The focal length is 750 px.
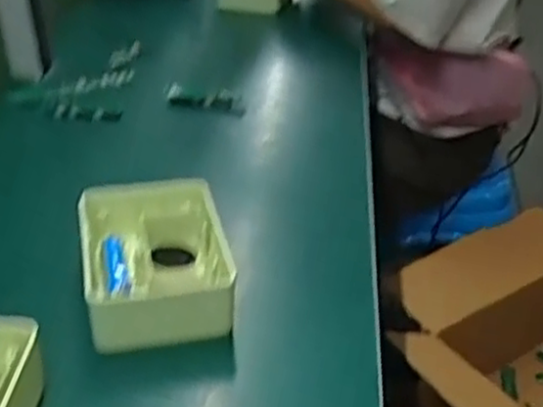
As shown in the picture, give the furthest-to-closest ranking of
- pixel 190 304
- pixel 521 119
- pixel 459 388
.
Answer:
pixel 521 119
pixel 459 388
pixel 190 304

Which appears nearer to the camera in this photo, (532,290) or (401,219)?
(532,290)

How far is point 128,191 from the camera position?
623 mm

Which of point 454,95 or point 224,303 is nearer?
point 224,303

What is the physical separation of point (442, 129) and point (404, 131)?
0.201 feet

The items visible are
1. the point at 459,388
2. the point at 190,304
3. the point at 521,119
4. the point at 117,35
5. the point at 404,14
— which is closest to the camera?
the point at 190,304

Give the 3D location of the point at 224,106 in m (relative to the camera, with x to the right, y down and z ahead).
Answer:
(-0.056, -0.116, 0.887)

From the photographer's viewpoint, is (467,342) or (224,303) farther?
(467,342)

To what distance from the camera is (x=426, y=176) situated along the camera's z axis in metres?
1.245

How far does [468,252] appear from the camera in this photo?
3.853 feet

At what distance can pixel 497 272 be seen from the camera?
1.193 meters

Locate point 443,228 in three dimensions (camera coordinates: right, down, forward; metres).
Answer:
(0.291, 0.042, 1.271)

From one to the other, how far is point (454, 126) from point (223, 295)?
724 millimetres

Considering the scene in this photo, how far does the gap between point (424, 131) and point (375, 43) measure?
0.156 metres

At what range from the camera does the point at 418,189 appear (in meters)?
1.223

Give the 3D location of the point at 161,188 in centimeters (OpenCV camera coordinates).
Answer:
(-9.2, -1.3, 62.3)

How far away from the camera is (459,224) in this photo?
1271 mm

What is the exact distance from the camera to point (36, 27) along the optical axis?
2.977 ft

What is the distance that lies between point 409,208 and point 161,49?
522 millimetres

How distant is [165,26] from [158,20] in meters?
0.021

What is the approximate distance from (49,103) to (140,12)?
549 mm

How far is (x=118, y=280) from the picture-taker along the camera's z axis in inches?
22.25

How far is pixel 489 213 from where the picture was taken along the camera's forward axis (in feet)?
4.168
